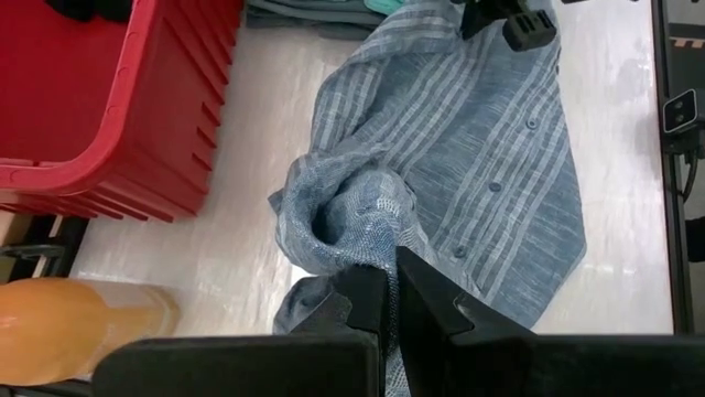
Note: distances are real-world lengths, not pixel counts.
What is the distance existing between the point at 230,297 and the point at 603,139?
1.667 ft

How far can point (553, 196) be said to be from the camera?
42.1 centimetres

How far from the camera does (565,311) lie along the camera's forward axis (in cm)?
39.9

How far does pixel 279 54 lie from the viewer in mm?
511

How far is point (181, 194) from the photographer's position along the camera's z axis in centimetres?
38.8

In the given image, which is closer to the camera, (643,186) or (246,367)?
(246,367)

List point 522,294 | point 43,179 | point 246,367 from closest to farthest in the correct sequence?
1. point 246,367
2. point 43,179
3. point 522,294

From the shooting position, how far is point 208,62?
0.421m

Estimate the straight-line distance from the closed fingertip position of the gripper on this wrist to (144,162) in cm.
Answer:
28.1

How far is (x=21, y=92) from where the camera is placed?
0.483m

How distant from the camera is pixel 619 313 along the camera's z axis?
0.392 metres

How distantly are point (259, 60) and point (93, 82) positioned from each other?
0.228m

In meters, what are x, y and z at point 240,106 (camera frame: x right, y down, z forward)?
(-0.158, -0.132, 0.490)

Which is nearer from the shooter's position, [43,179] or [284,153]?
[43,179]

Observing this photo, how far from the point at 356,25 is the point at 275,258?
343 mm

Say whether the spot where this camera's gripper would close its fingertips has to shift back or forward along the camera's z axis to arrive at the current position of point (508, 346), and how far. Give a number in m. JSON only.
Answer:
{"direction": "back", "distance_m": 0.071}

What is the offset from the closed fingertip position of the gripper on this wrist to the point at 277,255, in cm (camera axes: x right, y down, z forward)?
(-10.5, 4.5, 32.4)

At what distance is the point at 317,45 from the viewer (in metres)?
0.514

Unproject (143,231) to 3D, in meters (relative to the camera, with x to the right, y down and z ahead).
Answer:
(-0.267, 0.036, 0.447)

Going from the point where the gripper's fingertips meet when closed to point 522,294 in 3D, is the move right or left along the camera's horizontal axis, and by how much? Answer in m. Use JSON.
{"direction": "right", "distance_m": 0.172}

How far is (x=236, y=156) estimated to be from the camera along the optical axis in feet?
1.544

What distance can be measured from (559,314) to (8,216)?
67.0 centimetres

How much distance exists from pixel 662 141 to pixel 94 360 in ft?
2.204

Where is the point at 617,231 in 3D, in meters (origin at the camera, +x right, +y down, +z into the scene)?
(0.313, 0.035, 0.423)

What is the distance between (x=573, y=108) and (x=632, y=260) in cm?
20.4

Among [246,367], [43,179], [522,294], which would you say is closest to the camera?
[246,367]

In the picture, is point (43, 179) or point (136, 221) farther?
point (136, 221)
